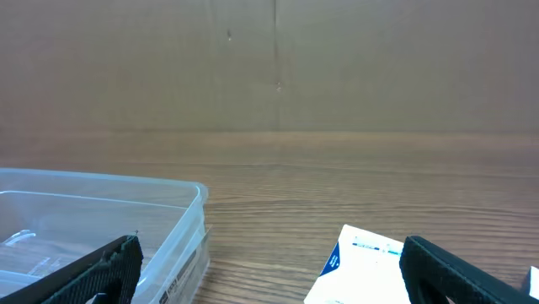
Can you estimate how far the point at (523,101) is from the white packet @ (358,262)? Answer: As the crow flies, the white packet @ (358,262) to the point at (523,101) is 537 millimetres.
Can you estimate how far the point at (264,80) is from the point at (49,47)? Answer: As the crow flies, the point at (49,47) to the point at (264,80) is 533 millimetres.
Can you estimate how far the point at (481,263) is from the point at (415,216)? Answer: As the crow flies, the point at (415,216) to the point at (481,263) is 84 millimetres.
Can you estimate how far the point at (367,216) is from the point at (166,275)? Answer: As the crow flies, the point at (166,275) to the point at (367,216) is 266 millimetres.
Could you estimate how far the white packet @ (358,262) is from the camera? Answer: From the viewpoint of this photo, the white packet @ (358,262) is 261 millimetres away.
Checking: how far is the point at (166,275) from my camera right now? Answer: The distance from the camera to the point at (166,275) is 211 millimetres.
